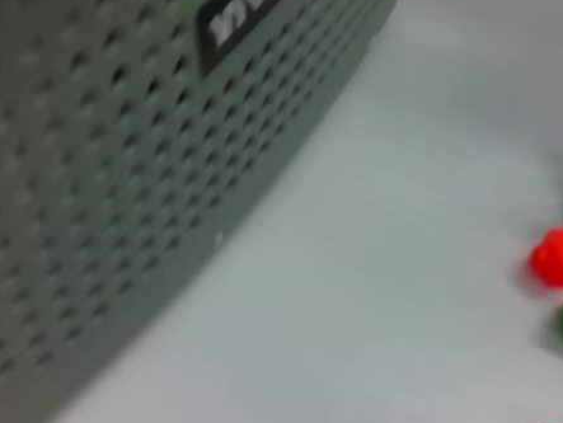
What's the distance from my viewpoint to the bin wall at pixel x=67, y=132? Looks like 16.4cm.
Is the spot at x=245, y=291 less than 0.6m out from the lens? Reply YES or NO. YES
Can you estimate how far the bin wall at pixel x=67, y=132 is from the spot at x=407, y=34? Approximately 24.0cm.
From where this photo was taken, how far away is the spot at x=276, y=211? About 29.5cm.
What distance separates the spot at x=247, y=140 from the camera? Around 24.4cm.
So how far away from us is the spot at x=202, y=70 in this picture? 19.9cm or so.
